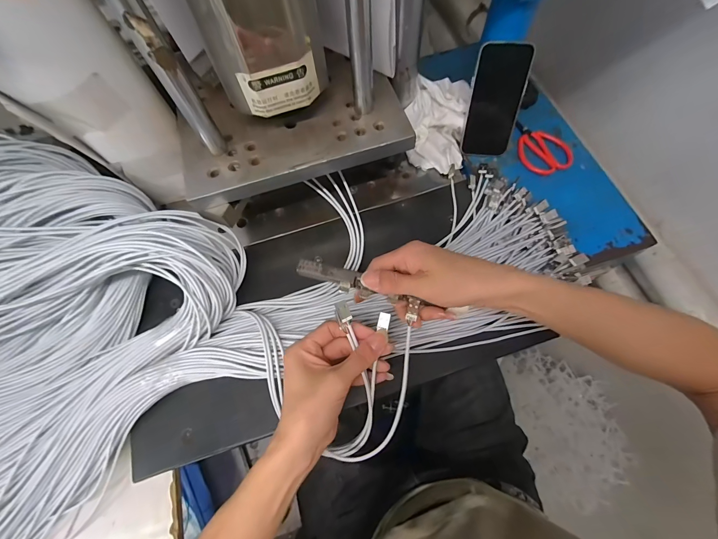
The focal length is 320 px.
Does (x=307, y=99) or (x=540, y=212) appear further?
(x=540, y=212)

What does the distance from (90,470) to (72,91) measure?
0.428m

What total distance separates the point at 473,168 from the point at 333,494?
21.95 inches

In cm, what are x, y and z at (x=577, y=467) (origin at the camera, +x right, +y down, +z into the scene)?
(58.0, 52.5, 83.7)

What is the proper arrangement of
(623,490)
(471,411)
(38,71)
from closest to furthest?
1. (38,71)
2. (471,411)
3. (623,490)

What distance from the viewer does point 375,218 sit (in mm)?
474

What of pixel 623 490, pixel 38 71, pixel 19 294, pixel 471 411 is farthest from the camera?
pixel 623 490

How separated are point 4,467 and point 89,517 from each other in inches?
4.41

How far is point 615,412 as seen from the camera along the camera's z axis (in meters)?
0.879

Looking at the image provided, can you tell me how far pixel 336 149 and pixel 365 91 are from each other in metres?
0.075

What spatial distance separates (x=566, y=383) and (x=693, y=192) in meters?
0.601

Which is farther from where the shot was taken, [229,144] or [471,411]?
[471,411]

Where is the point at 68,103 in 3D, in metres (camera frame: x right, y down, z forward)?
(-0.299, -0.171, 0.325)

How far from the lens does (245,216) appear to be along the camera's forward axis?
495mm

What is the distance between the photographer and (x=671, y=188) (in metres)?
0.683

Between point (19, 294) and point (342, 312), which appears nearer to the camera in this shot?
point (342, 312)

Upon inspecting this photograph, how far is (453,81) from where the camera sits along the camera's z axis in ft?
1.725

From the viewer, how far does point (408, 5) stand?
1.204ft

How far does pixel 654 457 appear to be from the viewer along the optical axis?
0.815m

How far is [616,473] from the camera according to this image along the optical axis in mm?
811

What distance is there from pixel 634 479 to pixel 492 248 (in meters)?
0.839

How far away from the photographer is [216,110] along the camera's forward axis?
0.423 meters

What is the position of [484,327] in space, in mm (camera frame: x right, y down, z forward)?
(159, 73, 399)
